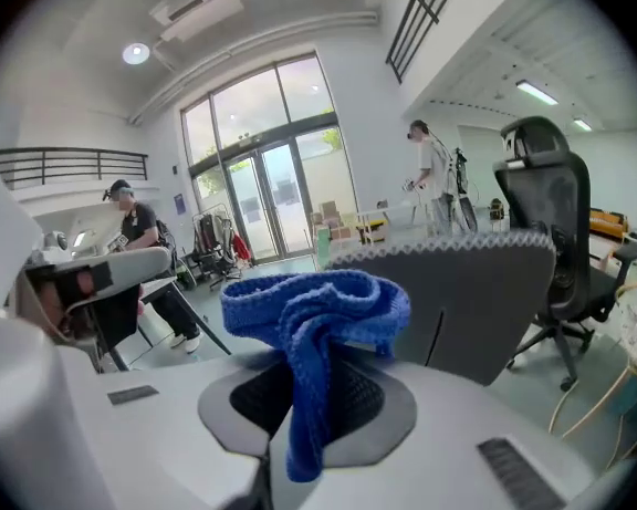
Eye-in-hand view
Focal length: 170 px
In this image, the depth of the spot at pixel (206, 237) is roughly 123.0 inches.
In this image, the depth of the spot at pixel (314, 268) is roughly 114.7 inches.
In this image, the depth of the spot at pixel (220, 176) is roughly 129.1 inches.
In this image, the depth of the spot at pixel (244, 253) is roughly 128.3 inches.
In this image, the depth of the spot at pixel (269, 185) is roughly 130.0 inches.
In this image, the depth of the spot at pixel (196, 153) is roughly 122.5 inches.
